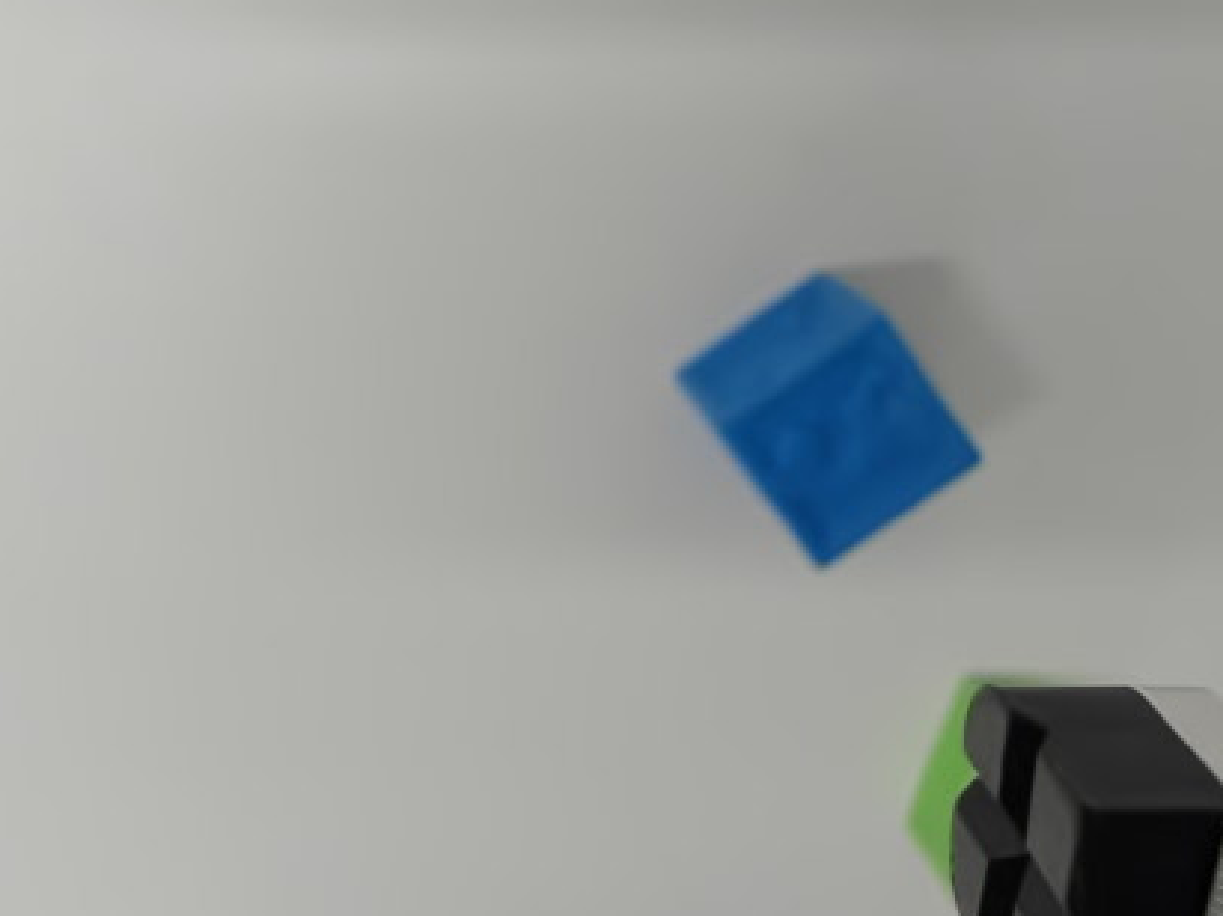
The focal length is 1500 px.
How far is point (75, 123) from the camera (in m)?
0.438
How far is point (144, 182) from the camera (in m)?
0.443
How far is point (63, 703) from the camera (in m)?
0.479
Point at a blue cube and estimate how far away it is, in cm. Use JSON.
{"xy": [810, 391], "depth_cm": 41.2}
